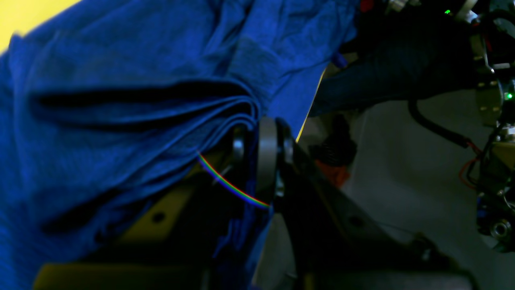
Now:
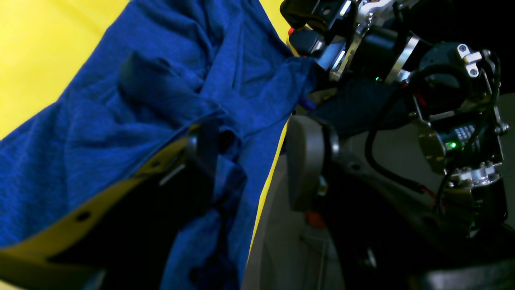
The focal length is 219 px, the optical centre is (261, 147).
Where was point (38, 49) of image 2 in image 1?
out of view
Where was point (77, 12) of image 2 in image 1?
out of view
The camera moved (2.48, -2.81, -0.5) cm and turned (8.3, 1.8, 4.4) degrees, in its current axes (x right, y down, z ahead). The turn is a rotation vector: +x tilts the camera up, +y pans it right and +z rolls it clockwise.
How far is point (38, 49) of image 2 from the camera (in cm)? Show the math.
In image 1: out of view, so can't triangulate
Depth: about 12.3 cm
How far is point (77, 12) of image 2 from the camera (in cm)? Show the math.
In image 1: out of view, so can't triangulate
Depth: about 14.2 cm
